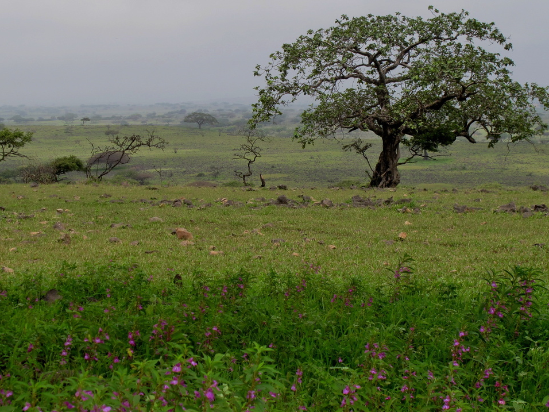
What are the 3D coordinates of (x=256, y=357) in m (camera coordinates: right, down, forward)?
(-0.13, 1.11, 3.75)

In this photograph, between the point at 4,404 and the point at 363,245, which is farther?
the point at 363,245

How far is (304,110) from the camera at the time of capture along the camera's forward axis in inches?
1013

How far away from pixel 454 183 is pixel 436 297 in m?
44.5

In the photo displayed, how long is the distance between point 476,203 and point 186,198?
1115 centimetres

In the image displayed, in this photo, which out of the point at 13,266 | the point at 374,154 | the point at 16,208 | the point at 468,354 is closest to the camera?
the point at 468,354

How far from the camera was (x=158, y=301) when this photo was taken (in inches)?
226

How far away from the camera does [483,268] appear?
880 centimetres

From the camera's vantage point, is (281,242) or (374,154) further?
(374,154)

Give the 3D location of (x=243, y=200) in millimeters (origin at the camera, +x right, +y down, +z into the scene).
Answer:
(-1177, -221, 19648)

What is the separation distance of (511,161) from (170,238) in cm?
7184

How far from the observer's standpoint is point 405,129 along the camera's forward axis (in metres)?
25.7

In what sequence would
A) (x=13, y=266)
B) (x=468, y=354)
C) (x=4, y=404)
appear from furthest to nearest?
(x=13, y=266) → (x=468, y=354) → (x=4, y=404)

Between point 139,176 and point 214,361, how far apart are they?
2287 inches

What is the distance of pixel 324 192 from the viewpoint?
23526mm

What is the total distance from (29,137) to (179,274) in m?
30.6

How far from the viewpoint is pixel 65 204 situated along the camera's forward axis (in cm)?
1748

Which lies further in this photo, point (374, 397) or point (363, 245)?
point (363, 245)

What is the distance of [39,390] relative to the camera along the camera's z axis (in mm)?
3999

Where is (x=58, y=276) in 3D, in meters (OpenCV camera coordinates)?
(-2.84, 0.93, 6.75)

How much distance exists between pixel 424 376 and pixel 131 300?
335cm

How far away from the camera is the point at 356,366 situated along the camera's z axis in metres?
4.94

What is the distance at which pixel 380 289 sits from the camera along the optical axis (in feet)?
22.0
